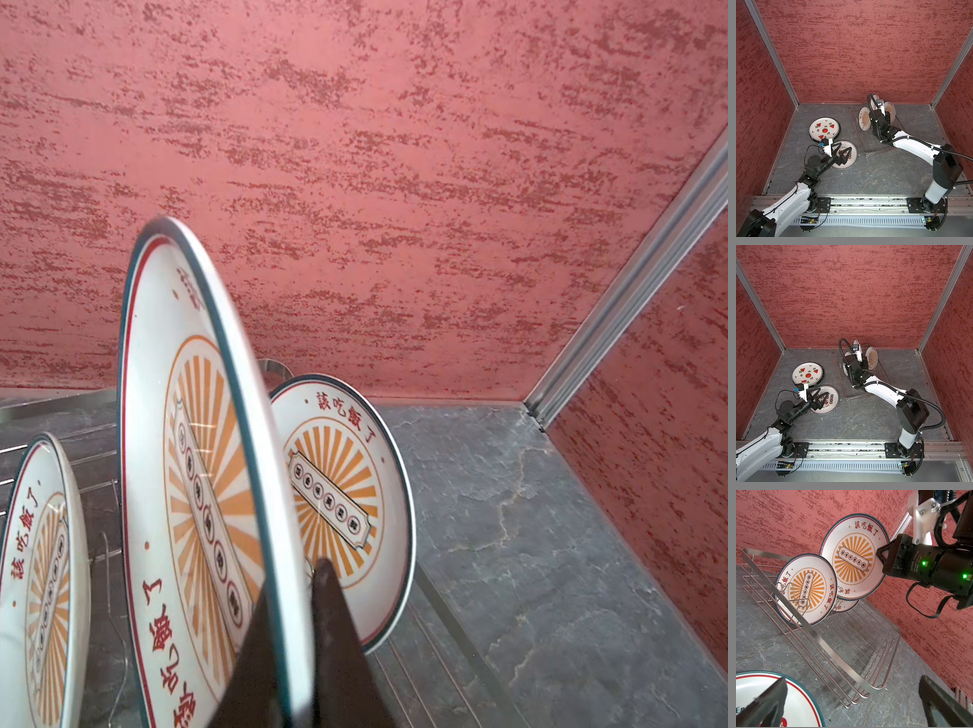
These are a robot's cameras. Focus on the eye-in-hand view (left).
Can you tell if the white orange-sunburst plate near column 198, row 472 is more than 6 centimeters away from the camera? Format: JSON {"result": true}
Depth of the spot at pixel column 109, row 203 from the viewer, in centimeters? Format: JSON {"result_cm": 31.8}
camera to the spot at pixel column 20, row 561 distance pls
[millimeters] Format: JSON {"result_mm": 240}
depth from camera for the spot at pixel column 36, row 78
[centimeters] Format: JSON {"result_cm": 25.2}
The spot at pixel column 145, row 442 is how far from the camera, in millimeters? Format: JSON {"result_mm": 188}
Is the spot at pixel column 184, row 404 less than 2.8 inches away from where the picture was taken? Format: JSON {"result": false}
